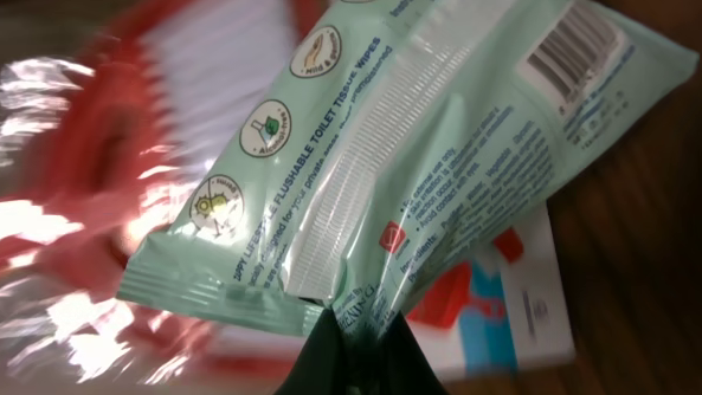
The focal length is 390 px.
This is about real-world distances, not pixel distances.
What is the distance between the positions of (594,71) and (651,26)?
0.087 metres

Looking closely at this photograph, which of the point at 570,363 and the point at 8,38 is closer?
the point at 570,363

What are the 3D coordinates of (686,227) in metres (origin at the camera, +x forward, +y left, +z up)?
(0.136, -0.121, -0.011)

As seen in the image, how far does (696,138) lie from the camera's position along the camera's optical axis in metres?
0.135

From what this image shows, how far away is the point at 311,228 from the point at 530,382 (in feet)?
0.386

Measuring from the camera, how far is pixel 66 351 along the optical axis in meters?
0.181

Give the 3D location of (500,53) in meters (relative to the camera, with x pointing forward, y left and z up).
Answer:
(0.080, -0.031, 0.030)

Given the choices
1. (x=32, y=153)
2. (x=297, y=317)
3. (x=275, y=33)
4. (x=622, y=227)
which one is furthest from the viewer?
(x=32, y=153)

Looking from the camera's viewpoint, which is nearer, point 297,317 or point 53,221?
point 297,317

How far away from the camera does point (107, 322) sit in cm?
17.7

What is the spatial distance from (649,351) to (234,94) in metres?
0.191

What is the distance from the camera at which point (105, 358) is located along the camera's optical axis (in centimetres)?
17.7

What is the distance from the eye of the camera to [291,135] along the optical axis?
0.089 m

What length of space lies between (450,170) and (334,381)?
0.150ft

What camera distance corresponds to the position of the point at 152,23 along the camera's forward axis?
170 millimetres

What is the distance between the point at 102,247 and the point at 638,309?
226 millimetres

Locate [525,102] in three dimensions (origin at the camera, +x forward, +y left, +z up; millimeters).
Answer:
(79, -36, 20)

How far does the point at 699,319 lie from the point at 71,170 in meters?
0.265

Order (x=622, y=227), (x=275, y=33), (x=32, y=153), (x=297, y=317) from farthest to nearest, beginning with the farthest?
(x=32, y=153)
(x=275, y=33)
(x=622, y=227)
(x=297, y=317)

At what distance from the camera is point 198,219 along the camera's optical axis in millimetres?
99

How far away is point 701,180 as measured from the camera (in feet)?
0.444

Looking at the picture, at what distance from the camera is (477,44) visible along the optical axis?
0.080 metres

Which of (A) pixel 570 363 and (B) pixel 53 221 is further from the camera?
(B) pixel 53 221
